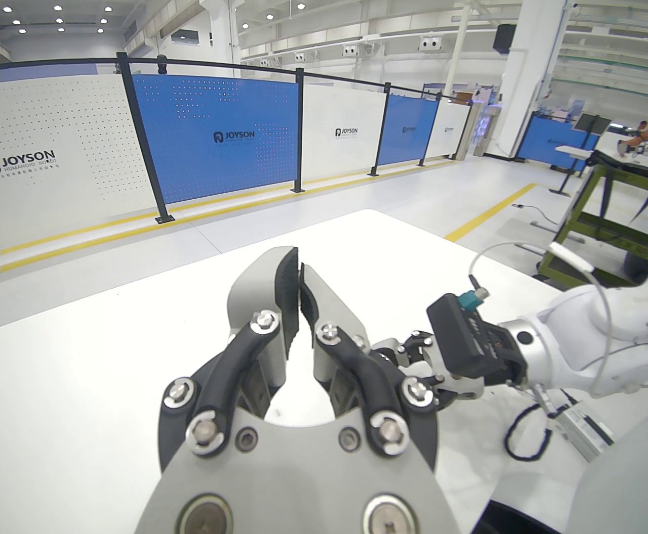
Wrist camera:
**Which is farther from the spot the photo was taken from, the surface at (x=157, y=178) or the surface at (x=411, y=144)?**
surface at (x=411, y=144)

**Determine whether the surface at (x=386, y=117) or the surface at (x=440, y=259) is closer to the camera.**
surface at (x=440, y=259)

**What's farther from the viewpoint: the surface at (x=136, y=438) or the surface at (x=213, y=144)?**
surface at (x=213, y=144)

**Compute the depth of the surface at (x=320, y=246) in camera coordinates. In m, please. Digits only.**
0.63

